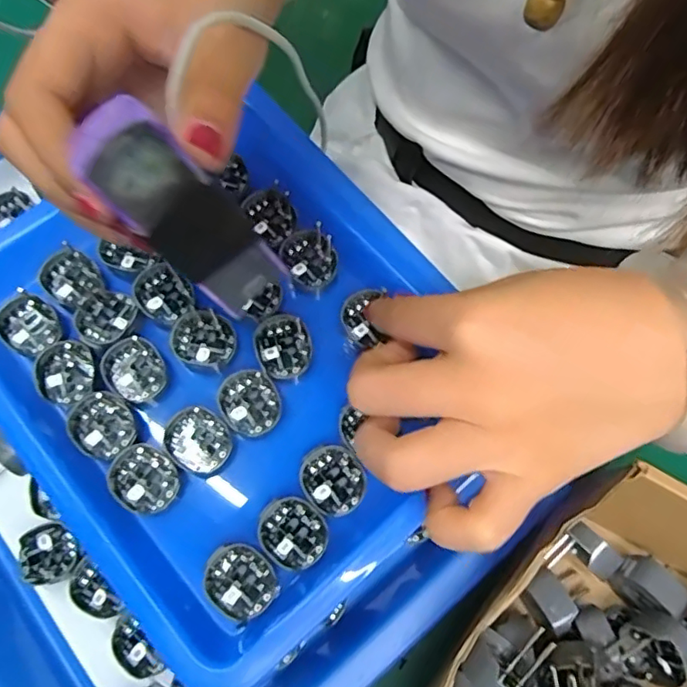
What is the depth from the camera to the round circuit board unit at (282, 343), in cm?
25.9
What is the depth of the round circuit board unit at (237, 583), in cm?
22.6
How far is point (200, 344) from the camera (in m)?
0.26
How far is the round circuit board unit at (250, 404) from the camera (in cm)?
25.1
